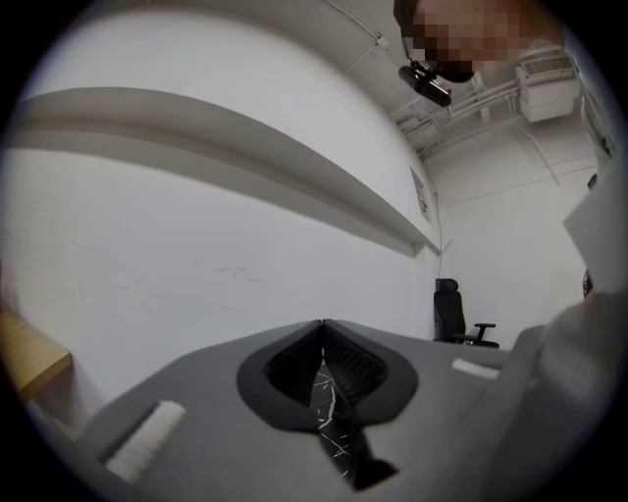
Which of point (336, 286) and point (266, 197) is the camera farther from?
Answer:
Looks like point (336, 286).
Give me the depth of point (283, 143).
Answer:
I'd estimate 41.4 cm.
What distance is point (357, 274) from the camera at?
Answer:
It's roughly 73.6 cm from the lens.
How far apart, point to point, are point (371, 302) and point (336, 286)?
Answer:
Roughly 29.2 cm.
